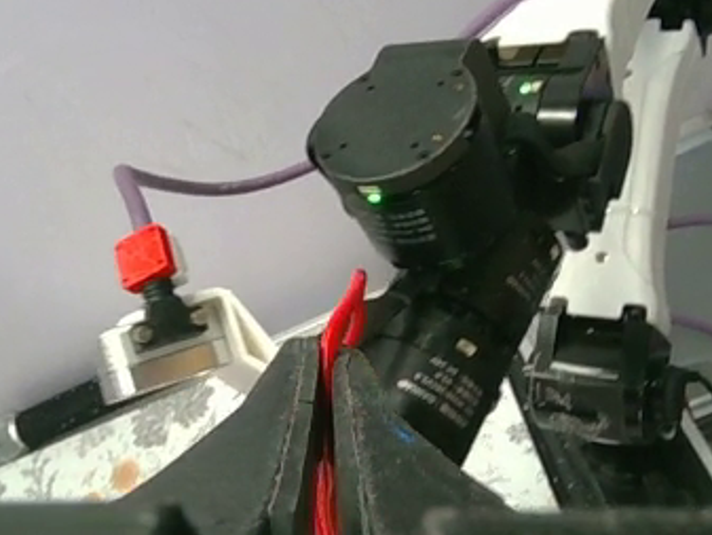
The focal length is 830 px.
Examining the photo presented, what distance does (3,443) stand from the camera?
32.43 inches

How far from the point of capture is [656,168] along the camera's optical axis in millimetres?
499

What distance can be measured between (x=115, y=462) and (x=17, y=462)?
0.412 feet

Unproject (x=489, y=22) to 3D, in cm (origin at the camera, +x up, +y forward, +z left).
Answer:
(11.8, 40.1, -6.4)

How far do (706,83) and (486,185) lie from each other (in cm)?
55.8

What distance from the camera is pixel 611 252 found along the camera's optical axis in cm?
49.5

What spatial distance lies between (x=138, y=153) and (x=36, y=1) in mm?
146

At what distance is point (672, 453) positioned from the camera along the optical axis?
55.9 cm

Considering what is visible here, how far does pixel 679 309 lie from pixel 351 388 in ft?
1.921

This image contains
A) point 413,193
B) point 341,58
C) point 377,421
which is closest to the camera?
point 377,421

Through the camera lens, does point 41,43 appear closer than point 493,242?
No

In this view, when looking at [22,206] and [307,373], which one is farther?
[22,206]

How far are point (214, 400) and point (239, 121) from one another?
0.266m

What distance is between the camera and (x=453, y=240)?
0.278 meters

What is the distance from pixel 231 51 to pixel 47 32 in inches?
5.28

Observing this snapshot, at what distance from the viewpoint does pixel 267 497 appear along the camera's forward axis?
0.082 m

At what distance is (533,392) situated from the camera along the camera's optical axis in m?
0.499

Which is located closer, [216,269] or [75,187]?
[75,187]

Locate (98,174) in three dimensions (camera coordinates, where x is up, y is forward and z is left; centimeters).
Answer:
(7.7, 68.0, 21.4)

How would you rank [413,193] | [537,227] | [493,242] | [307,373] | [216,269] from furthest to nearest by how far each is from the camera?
[216,269]
[537,227]
[493,242]
[413,193]
[307,373]

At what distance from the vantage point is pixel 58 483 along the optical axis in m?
0.781

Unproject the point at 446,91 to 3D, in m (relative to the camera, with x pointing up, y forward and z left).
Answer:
(0.056, 0.265, -0.029)

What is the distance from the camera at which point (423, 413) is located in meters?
0.287
